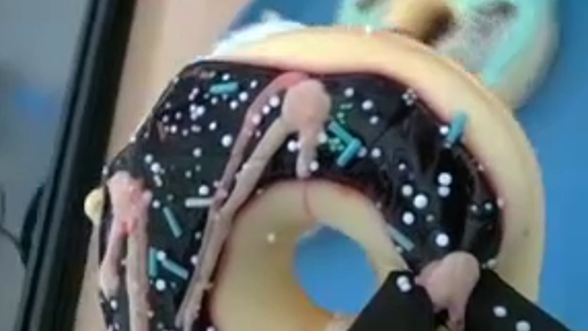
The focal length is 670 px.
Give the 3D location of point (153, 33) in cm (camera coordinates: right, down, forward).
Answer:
(-7.6, -7.2, 37.9)

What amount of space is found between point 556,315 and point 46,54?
7.300 ft

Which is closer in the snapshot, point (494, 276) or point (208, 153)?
point (494, 276)

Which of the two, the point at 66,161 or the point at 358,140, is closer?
the point at 358,140

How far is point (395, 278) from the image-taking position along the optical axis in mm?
99

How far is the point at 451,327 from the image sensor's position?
90mm

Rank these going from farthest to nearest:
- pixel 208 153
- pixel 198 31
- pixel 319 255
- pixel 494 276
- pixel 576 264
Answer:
pixel 198 31
pixel 319 255
pixel 576 264
pixel 208 153
pixel 494 276

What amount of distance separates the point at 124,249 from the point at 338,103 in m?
0.048

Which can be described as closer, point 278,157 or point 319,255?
point 278,157

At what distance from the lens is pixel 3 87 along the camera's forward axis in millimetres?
2300

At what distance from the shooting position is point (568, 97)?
0.692 feet

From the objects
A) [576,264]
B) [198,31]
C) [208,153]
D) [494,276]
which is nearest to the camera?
[494,276]

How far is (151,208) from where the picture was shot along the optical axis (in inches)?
4.79

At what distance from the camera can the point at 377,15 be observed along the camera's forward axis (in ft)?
0.769

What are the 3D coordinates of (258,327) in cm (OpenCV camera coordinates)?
(-0.6, 2.9, 11.8)

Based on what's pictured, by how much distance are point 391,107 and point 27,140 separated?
2.158 metres

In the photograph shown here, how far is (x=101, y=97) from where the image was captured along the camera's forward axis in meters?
0.374

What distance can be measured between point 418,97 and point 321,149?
1.8 cm

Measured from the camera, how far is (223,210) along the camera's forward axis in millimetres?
115

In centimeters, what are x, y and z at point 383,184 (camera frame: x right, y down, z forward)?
(1.4, 0.3, 10.2)

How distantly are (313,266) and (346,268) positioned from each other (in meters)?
0.013

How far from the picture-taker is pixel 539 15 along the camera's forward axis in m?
0.206
